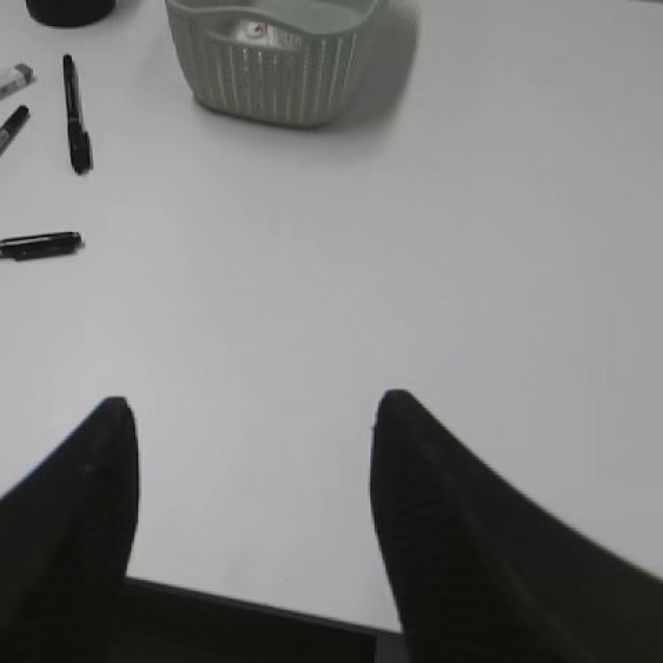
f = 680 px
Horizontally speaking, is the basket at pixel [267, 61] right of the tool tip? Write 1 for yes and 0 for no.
1
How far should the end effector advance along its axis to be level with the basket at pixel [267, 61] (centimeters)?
38.7 cm
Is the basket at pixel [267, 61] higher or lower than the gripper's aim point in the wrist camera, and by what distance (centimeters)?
Up by 3.3 cm
